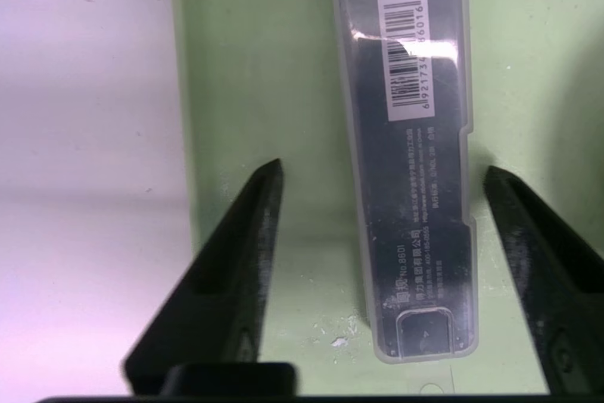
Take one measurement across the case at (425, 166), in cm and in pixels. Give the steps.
Real span ≈ 3.4 cm
Edges: (353, 169), (468, 165)
Apparent span = √((468 - 353)² + (169 - 165)²) = 115 px
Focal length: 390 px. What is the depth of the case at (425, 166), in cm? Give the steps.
Distance from the camera = focal length · real span / apparent span = 390 · 3.4 / 115 = 11.5 cm
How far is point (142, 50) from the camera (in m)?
0.120
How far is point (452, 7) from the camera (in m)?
0.103
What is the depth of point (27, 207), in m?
0.134
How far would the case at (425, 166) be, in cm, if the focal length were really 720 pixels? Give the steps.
Distance from the camera = focal length · real span / apparent span = 720 · 3.4 / 115 = 21.3 cm
